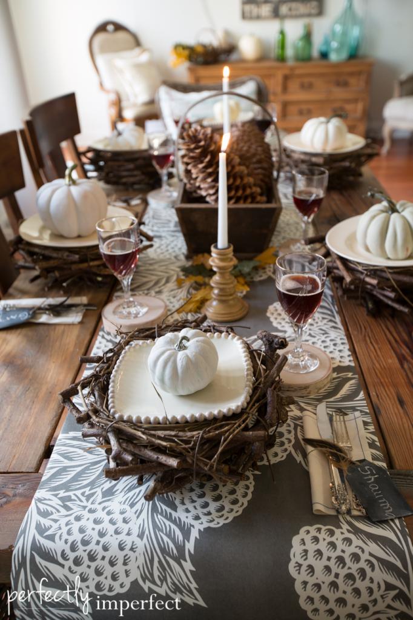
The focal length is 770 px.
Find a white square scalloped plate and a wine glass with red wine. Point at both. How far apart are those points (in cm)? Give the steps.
White square scalloped plate: at (180, 408), depth ~ 109.4 cm
Wine glass with red wine: at (300, 300), depth ~ 120.5 cm
Offset across the image ~ 24.0 cm
Depth offset = 120.5 - 109.4 = 11.1 cm
Distance = sqrt(offset across the image**2 + depth offset**2) = sqrt(24.0**2 + 11.1**2) = 26.4 cm
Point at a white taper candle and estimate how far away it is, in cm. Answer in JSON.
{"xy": [223, 195], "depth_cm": 133.3}
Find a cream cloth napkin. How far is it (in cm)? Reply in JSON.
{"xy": [323, 462], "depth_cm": 109.4}
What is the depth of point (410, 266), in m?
1.41
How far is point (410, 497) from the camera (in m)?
1.06
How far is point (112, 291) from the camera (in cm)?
158.4
